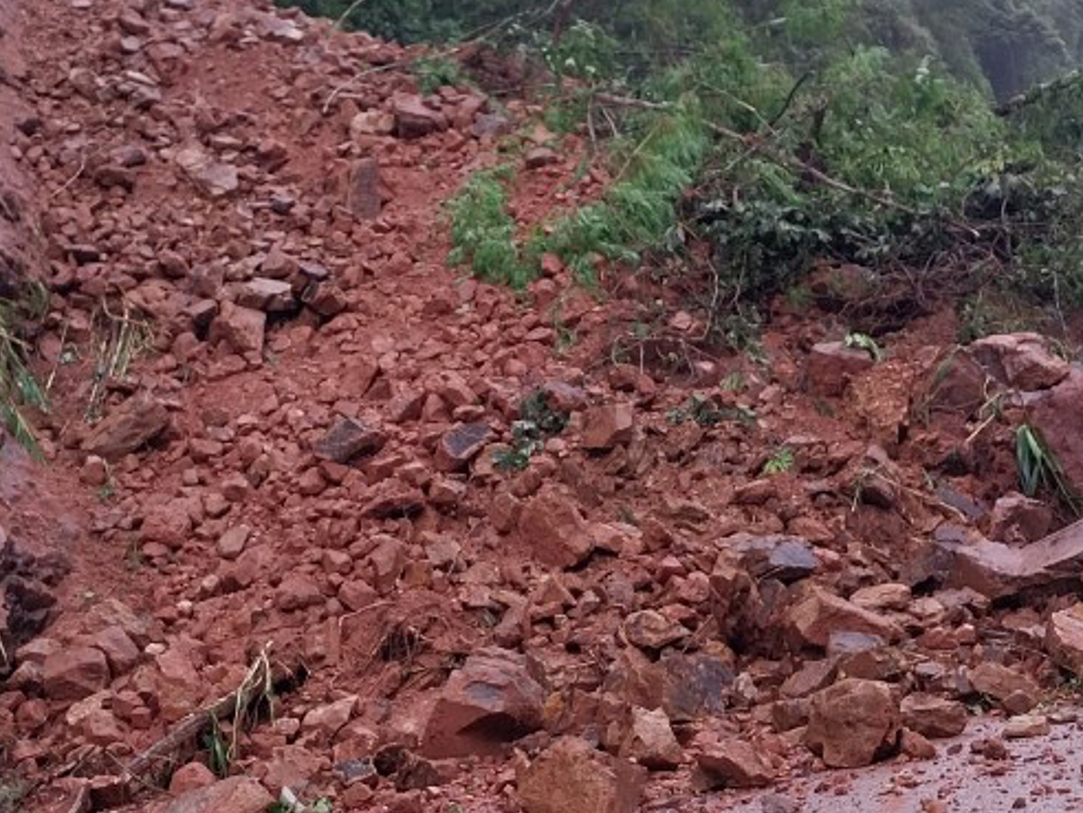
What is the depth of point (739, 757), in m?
5.457
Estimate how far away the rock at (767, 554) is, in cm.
666.4
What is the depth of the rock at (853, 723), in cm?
556.2
